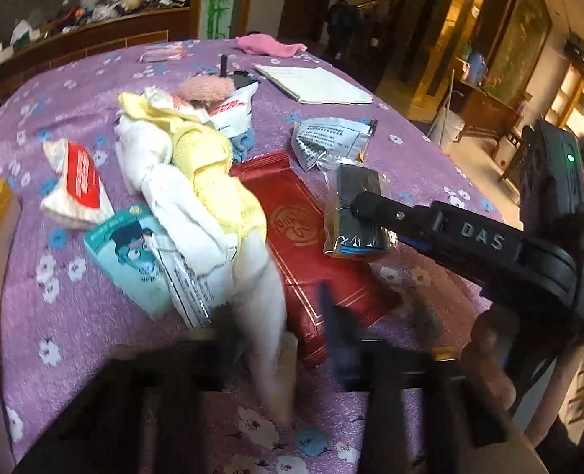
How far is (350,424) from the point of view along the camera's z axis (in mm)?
116

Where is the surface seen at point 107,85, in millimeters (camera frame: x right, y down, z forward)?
(-302, -247, 288)

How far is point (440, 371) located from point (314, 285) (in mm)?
103

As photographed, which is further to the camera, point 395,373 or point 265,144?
point 265,144

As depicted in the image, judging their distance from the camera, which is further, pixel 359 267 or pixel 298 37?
pixel 298 37

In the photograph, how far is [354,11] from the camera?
2005 millimetres

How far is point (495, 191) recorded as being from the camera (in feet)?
6.206

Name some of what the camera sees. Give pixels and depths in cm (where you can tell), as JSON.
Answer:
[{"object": "teal carton", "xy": [129, 253]}, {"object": "red packet", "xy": [305, 244], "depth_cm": 17.6}, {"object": "purple flowered tablecloth", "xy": [75, 329], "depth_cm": 11.1}]

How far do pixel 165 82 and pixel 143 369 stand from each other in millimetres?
369

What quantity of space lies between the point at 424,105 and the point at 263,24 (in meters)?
3.019

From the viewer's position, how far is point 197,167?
5.66 inches

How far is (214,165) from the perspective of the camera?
15.2 centimetres

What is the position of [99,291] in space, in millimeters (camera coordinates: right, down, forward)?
(-123, 37, 131)

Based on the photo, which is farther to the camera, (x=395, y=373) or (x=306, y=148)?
(x=306, y=148)

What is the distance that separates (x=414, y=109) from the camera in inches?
67.89

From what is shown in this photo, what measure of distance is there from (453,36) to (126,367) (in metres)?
2.355

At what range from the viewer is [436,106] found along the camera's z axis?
69.48 inches

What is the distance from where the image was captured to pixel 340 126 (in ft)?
0.713
